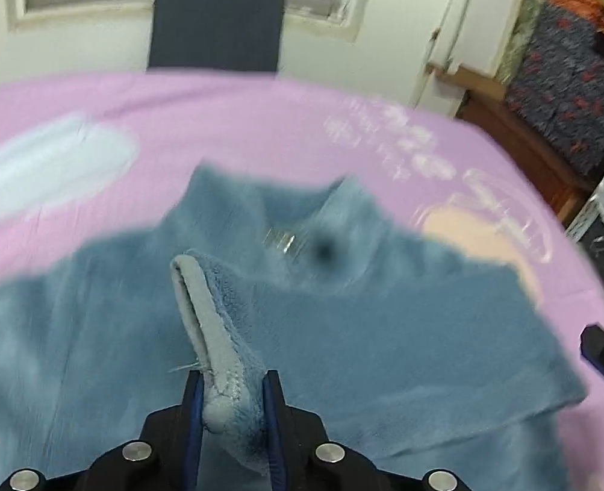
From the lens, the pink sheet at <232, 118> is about 0.400 m away.
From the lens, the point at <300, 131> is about 0.418 m away.
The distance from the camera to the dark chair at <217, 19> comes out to 0.947 m.
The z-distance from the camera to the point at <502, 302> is 0.264 m.
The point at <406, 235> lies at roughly 0.298 m from the camera.
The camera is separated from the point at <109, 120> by 0.346 m.
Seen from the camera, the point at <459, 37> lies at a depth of 1.090 m.
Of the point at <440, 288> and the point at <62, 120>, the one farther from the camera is the point at <62, 120>.
